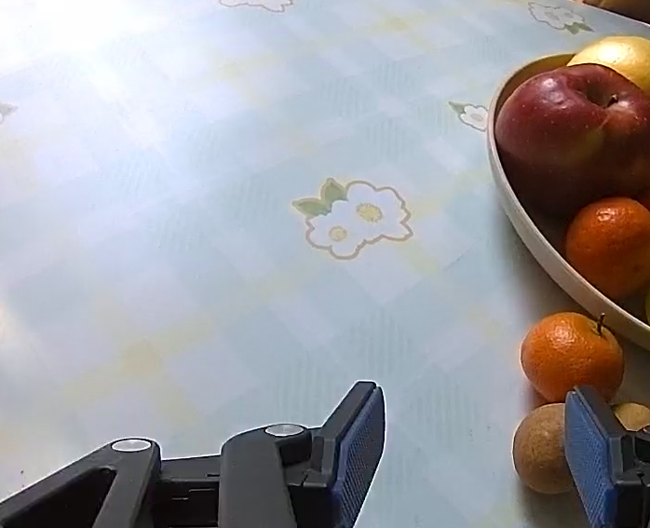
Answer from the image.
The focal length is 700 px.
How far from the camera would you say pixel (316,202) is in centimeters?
26.7
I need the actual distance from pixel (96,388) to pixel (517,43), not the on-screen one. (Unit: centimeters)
30.3
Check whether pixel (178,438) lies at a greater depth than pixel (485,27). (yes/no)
no
